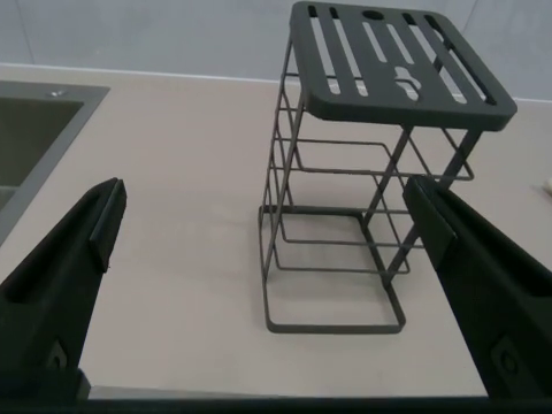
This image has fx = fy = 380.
Give the 3D distance separating pixel 152,198 and the rack located at 374,161. Answer: Approximately 293 mm.
From this vantage point, how far off is the rack located at 374,161? Answer: Approximately 518 mm.
Depth to pixel 245,329, please. Answer: Approximately 296 mm.
Check whether the distance from the camera to pixel 115,389 is below 200 mm. Reply YES or NO. Answer: NO.
